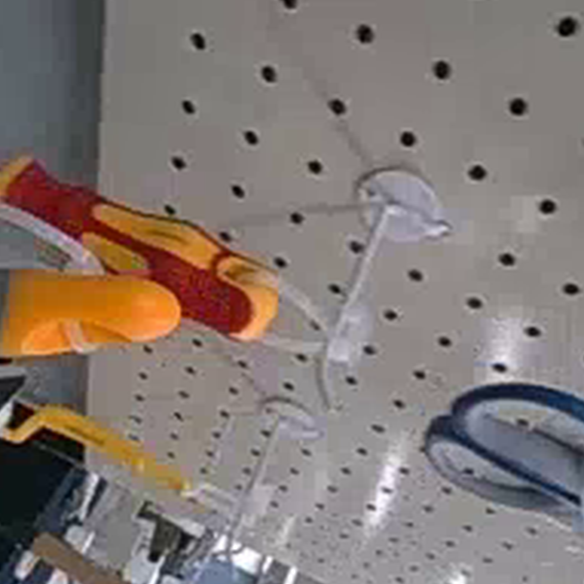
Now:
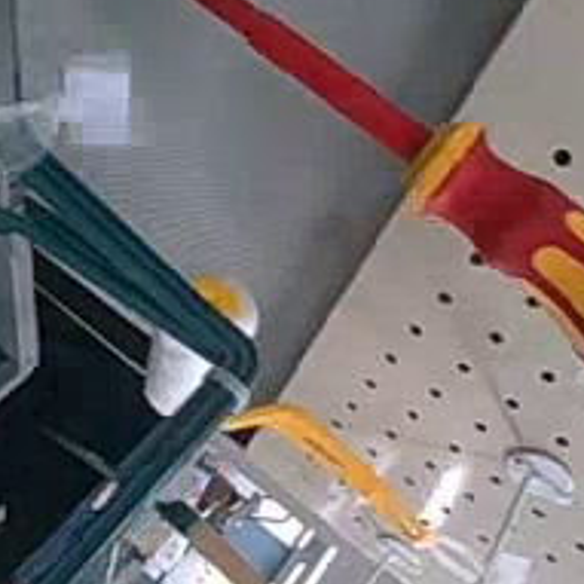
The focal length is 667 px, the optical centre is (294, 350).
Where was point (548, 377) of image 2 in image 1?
hidden
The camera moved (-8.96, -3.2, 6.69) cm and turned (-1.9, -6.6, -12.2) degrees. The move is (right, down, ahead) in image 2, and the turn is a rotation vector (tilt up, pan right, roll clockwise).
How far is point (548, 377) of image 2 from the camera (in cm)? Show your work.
Match in image 1: hidden, so can't triangulate
Estimated depth ≈ 29.6 cm
